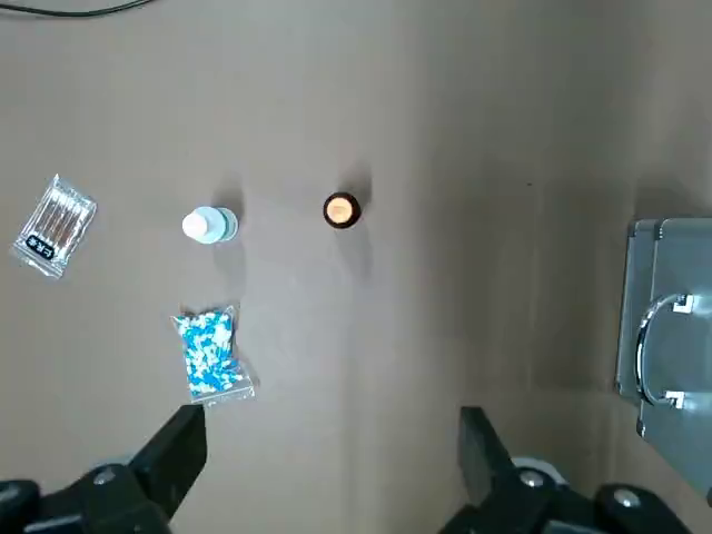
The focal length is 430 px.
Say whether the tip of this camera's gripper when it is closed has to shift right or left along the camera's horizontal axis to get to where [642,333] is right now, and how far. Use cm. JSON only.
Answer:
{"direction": "right", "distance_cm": 28.1}

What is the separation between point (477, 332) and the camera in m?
0.609

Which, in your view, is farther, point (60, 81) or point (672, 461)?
point (60, 81)

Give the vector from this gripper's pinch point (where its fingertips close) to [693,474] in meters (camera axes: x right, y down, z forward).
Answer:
(0.327, 0.141, 0.252)

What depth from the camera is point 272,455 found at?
2.104 ft

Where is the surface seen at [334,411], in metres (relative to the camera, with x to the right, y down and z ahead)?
(-0.034, 0.201, 0.630)

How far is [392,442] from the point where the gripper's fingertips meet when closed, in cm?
52.0

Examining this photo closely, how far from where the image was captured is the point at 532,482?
94 millimetres

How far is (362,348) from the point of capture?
617 mm

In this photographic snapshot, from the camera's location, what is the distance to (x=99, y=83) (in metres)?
0.583

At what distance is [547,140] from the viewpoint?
575mm

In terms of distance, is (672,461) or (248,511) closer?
(672,461)

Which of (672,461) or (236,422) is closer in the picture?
(672,461)

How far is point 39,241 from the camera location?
61.2 cm

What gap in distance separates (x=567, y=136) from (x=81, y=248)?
692 mm

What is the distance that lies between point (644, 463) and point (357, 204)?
56.2 centimetres

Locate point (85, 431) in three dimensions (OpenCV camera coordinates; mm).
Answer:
(-411, 238, 645)

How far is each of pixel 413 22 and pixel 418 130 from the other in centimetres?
13.8

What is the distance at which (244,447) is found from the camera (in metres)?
0.641

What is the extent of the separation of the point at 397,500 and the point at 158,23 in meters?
0.752

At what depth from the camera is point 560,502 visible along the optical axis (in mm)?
90

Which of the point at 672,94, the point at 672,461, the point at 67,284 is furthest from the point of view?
the point at 67,284

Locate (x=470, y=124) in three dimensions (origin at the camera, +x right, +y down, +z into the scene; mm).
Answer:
(150, -199, 575)

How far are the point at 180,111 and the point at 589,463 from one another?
76.6 cm

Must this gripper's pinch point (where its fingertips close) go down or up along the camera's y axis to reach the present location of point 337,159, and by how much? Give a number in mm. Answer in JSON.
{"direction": "up", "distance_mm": 205}

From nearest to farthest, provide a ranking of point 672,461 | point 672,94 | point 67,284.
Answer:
point 672,461, point 672,94, point 67,284

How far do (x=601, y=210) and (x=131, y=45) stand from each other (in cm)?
67.3
